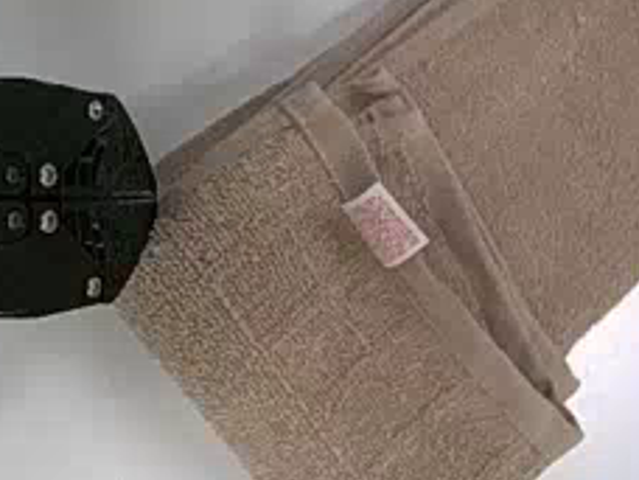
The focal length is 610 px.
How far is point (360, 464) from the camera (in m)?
0.234
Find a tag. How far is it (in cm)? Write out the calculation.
Pixel: (388, 228)
Endpoints: (360, 198), (411, 258)
Span in the image = √((411 − 360)² + (258 − 198)²) = 79 px
Actual span ≈ 2.9 cm
Depth = focal length × actual span / span in the image = 610 × 2.9 / 79 = 22.4 cm
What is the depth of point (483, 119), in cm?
25.3
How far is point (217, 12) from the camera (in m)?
0.227
